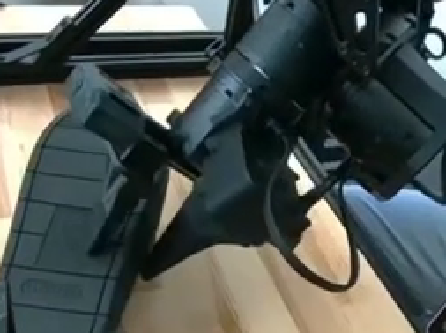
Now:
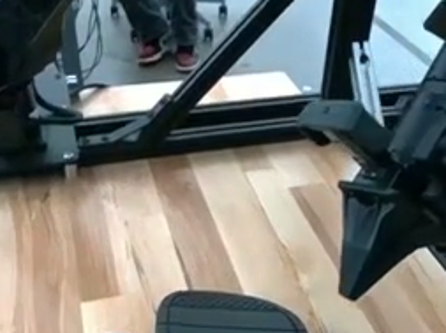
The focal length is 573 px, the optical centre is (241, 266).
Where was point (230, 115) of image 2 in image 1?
[131, 45]
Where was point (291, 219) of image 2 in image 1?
hidden
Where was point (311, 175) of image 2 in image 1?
hidden
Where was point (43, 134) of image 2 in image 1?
out of view
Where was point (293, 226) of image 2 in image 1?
hidden
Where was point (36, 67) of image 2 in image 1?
out of view
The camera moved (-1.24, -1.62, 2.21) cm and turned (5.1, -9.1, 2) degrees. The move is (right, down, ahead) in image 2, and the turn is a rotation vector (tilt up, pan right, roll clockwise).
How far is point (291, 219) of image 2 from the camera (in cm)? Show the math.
Same point in image 1: hidden, so can't triangulate
Estimated depth ≈ 56.2 cm
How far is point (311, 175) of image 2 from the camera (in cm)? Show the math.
Same point in image 1: hidden, so can't triangulate
Estimated depth ≈ 62.3 cm
